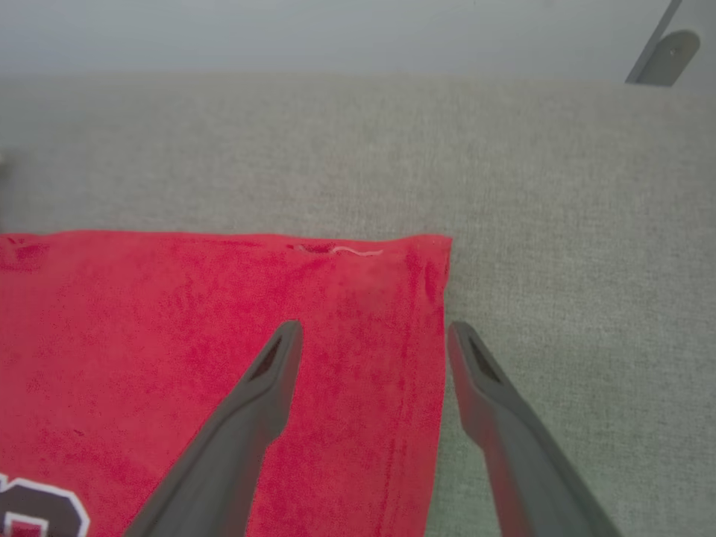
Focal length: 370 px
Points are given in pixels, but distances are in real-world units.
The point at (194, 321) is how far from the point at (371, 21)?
Straight line: 355 mm.
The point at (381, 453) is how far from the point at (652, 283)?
Straight line: 154 mm.
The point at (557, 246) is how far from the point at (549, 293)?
Straight line: 27 mm.
